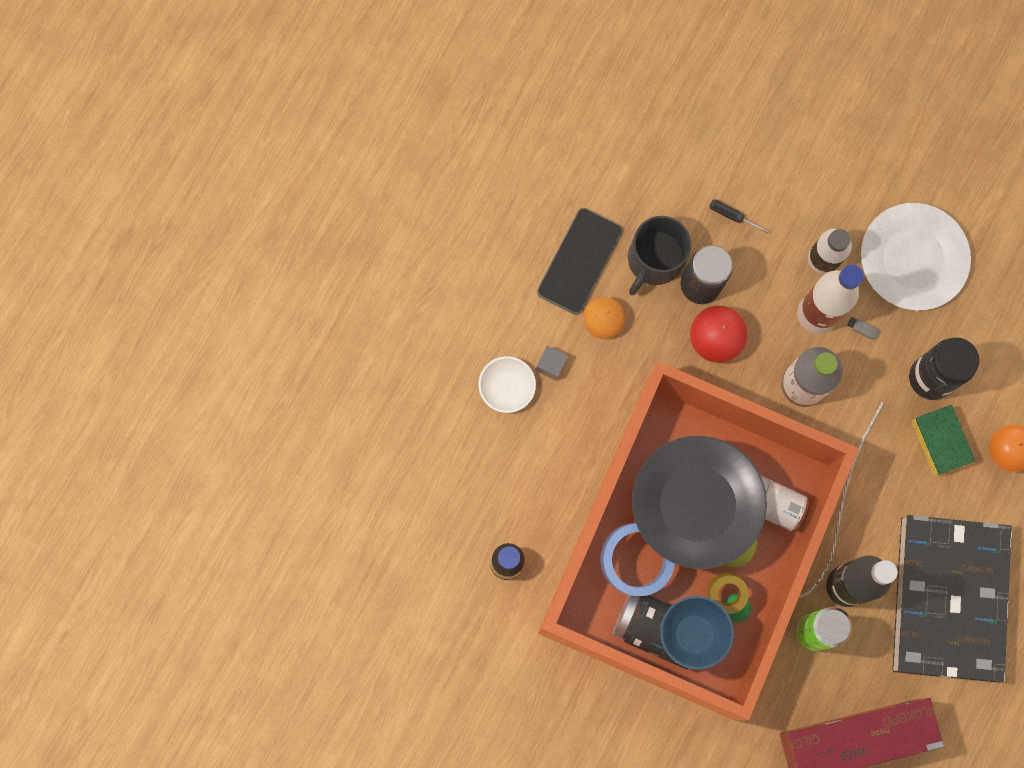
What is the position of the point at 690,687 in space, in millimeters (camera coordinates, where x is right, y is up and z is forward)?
(238, -405, 2490)

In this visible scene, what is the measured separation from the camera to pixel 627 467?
104.72 inches

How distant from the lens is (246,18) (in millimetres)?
2763

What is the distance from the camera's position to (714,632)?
8.338ft

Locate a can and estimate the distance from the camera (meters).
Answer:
[824, 629], 2.498 meters

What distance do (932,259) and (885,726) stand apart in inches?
26.97

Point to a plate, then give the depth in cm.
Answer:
[916, 256], 273.4 cm

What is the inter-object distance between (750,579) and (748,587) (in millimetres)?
12

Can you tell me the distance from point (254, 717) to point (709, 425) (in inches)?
29.93

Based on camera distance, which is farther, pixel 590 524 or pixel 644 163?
pixel 644 163

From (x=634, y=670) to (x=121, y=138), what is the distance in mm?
1065

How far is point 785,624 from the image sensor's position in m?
2.51

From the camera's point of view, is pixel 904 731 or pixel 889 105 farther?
pixel 889 105

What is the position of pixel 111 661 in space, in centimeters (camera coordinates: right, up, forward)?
(-55.4, -38.4, 258.3)

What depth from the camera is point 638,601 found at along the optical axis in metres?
2.56

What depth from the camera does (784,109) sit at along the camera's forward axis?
2772mm

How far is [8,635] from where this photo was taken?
2.58m

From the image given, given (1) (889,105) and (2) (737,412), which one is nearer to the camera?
(2) (737,412)

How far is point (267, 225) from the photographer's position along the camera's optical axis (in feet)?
8.88
